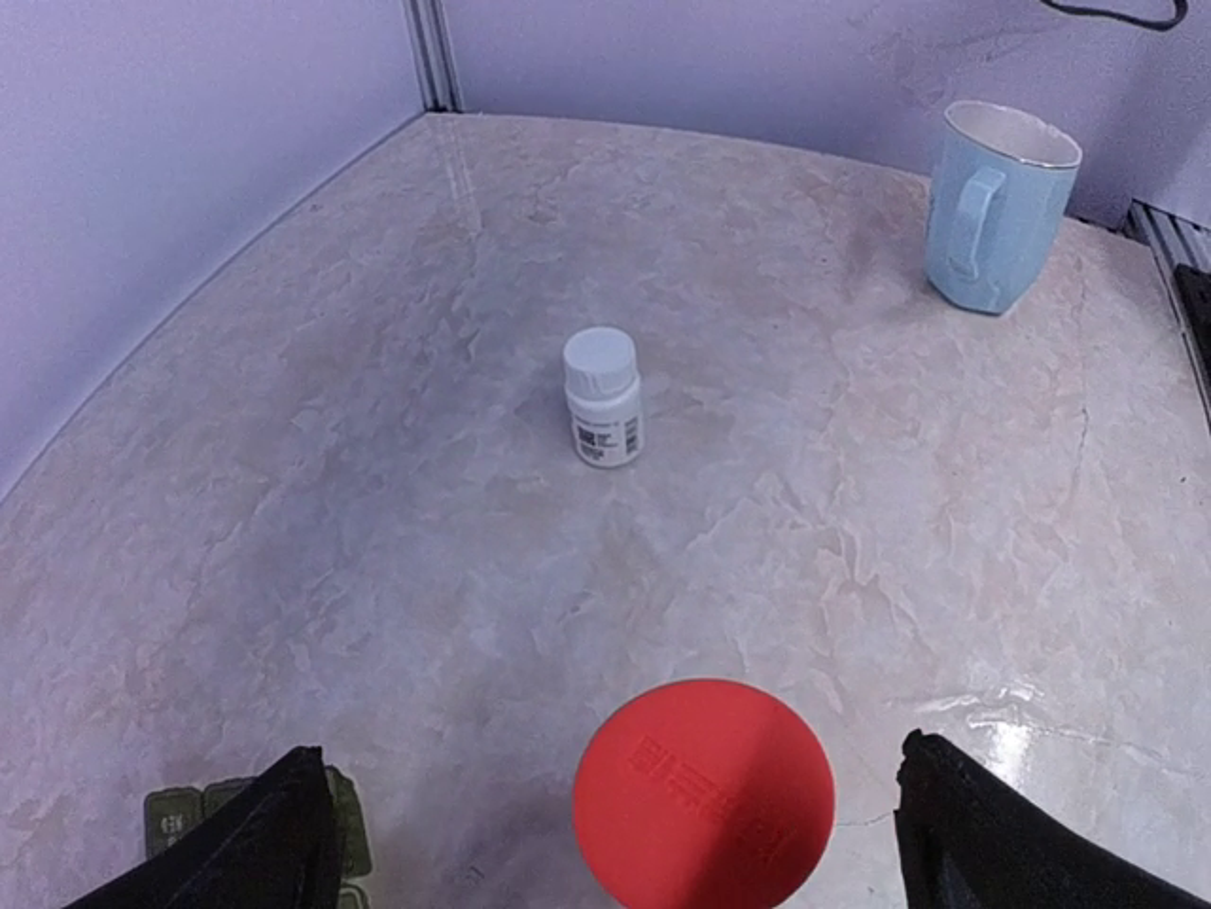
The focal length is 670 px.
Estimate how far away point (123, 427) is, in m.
0.356
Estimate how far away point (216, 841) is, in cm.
6.3
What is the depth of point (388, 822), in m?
0.208
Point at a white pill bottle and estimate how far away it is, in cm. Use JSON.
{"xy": [602, 387], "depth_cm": 26.8}
